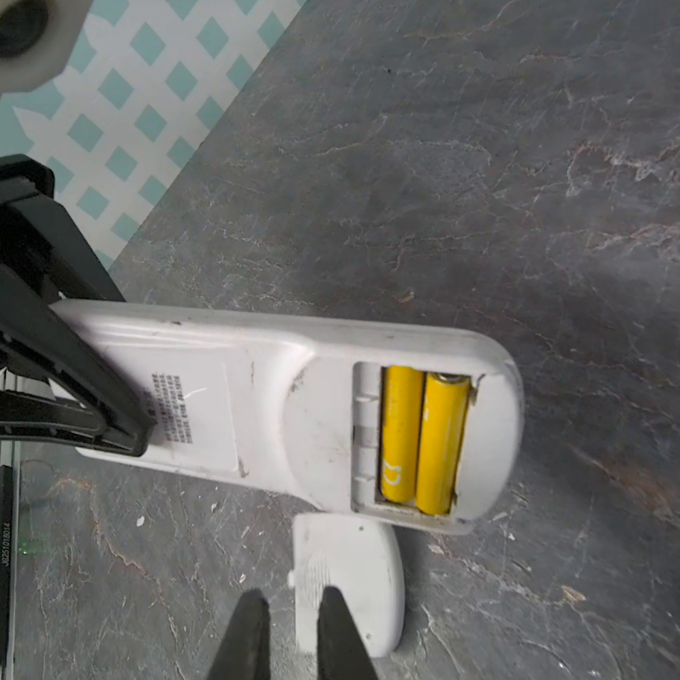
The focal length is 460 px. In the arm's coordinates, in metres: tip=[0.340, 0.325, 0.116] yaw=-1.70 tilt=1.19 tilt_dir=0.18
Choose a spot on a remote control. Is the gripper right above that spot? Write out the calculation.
Remote control: pixel (272, 407)
Going straight down, the gripper lands at: (464, 656)
Gap right in the picture: about -0.007 m
Gap up in the picture: about 0.052 m
Picture right, in the arm's axes = (cos(yaw), sin(yaw)) = (cos(-1.70), sin(-1.70)) = (-0.129, -0.992)
Picture up, in the arm's axes = (-sin(yaw), cos(yaw)) = (0.992, -0.129)
Move = gap right * picture right + gap up * picture up = -0.007 * (-0.129, -0.992) + 0.052 * (0.992, -0.129) = (0.052, 0.000) m
Target = tip + move = (0.340, 0.325) + (0.052, 0.000) = (0.392, 0.325) m
Distance to move = sqrt(0.052^2 + 0.000^2) = 0.052 m
Lined up (within 0.02 m)? 0.052 >= 0.02, so no
